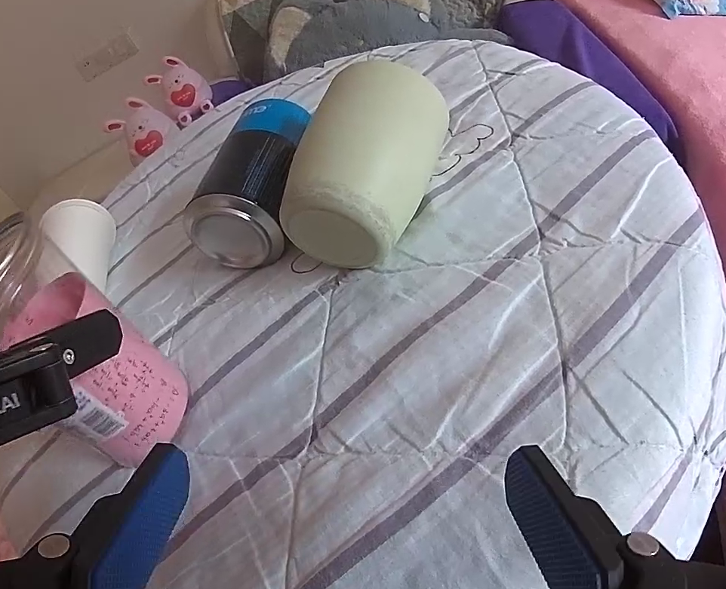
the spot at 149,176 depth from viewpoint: 17.8 inches
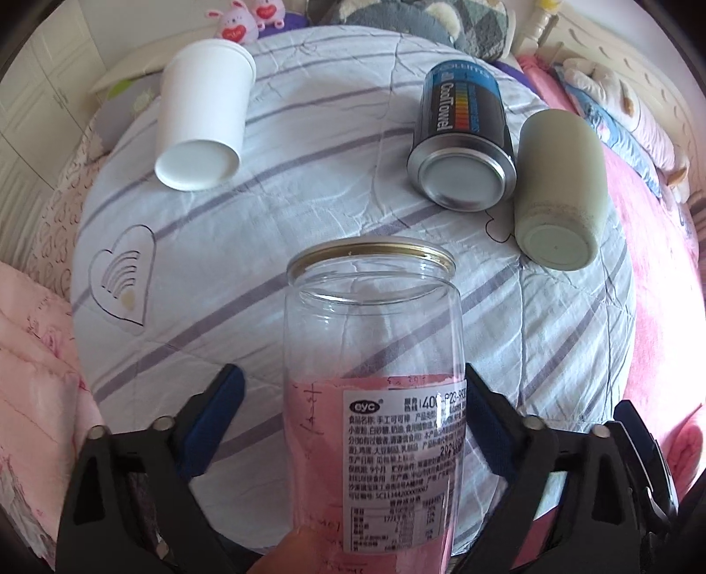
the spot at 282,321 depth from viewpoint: 5.1 inches
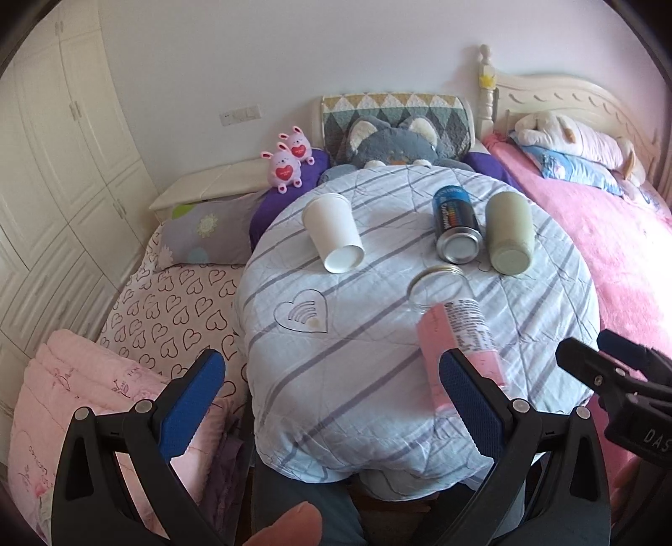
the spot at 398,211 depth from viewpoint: 16.3 inches
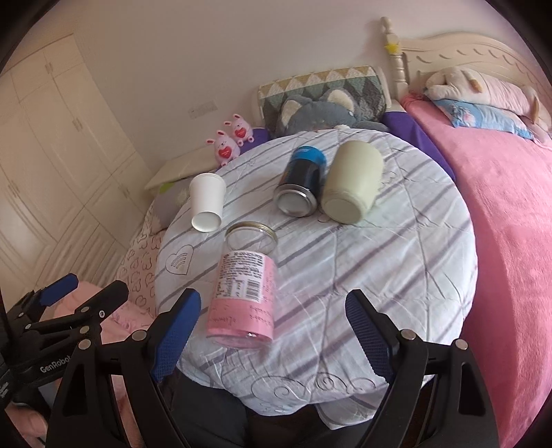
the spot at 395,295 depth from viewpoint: 7.3 inches
